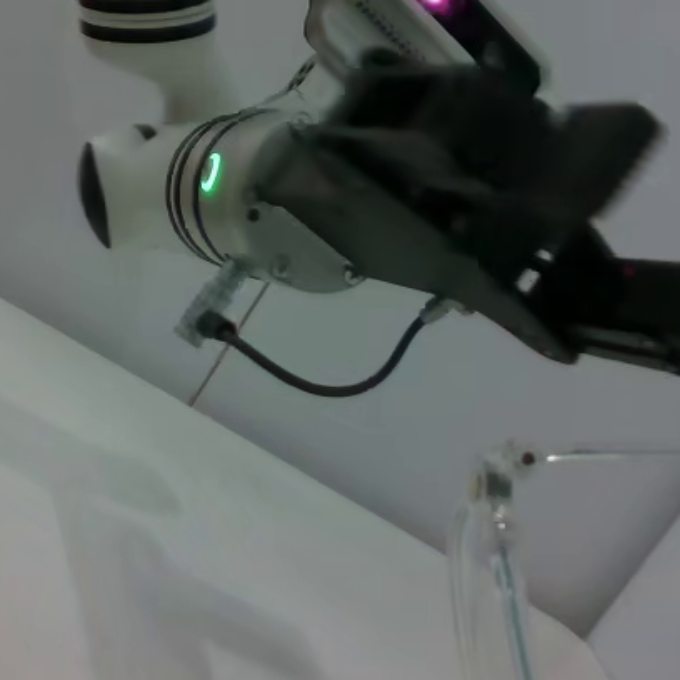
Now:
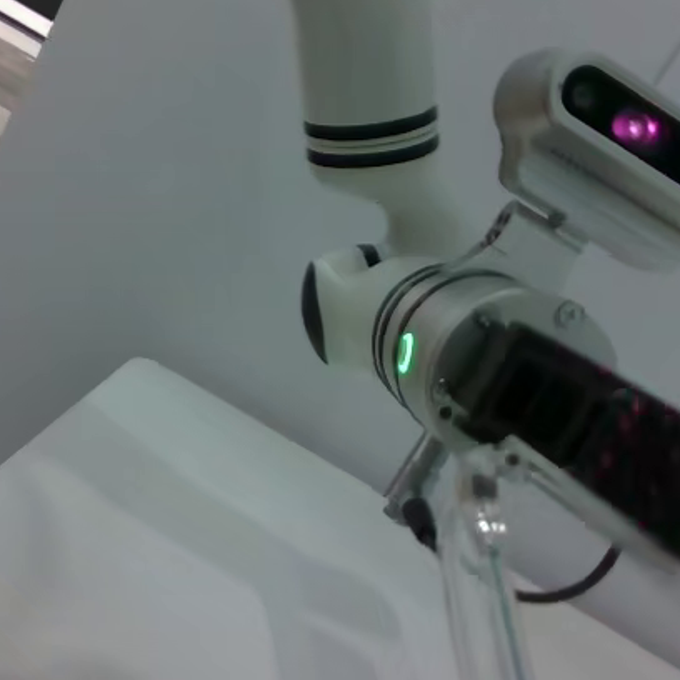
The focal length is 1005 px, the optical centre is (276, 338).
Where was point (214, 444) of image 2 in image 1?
[1, 350]
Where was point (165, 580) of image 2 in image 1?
out of view
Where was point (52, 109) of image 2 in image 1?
out of view
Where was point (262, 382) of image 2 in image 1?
[58, 289]
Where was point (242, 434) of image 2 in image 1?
[34, 341]
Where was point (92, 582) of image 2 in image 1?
out of view
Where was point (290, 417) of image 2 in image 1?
[88, 325]
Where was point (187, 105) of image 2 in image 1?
out of view
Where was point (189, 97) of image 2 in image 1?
out of view
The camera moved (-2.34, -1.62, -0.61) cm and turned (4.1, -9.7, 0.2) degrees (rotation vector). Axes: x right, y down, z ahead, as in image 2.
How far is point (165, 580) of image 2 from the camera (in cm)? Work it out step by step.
In image 1: out of view, so can't triangulate
Depth: about 49.4 cm
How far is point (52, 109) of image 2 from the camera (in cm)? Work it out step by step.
In image 1: out of view, so can't triangulate
Depth: about 76.6 cm
